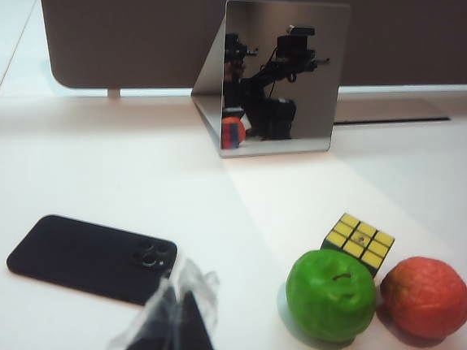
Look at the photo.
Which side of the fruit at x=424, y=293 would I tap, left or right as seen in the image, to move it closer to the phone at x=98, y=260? right
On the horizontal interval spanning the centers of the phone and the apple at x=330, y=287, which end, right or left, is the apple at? right
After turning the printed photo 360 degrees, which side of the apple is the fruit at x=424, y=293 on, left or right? right
